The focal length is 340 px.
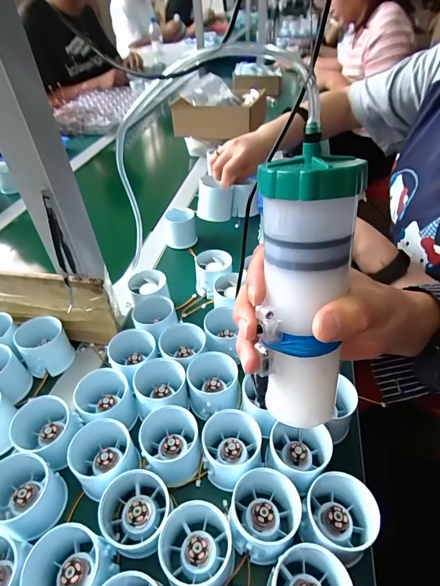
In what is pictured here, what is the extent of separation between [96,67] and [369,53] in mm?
1481

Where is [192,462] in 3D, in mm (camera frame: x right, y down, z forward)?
(-26, 159, 322)

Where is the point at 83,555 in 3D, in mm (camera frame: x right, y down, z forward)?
(-104, 200, 261)

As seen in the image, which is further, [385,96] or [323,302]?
[385,96]

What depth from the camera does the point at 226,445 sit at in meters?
0.310

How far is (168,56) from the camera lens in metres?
2.193

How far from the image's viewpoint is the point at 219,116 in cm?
80.0

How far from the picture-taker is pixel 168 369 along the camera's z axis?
0.367m

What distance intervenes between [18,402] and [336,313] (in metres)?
0.363

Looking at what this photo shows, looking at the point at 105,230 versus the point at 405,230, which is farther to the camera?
the point at 105,230

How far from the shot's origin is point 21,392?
389mm

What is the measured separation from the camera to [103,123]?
3.767ft

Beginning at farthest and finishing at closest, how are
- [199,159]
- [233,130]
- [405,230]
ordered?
[199,159] > [233,130] > [405,230]

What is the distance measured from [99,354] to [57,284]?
10.4 cm

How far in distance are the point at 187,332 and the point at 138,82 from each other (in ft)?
5.100

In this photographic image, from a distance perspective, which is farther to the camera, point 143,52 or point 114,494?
point 143,52

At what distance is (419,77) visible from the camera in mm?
566

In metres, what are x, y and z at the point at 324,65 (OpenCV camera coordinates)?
(0.577, -1.259, 1.890)

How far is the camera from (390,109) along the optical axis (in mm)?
599

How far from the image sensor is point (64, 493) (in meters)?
0.308

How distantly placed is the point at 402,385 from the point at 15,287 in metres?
0.445

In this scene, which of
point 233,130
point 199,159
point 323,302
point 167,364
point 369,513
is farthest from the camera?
point 199,159

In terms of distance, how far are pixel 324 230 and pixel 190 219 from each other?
42.4cm
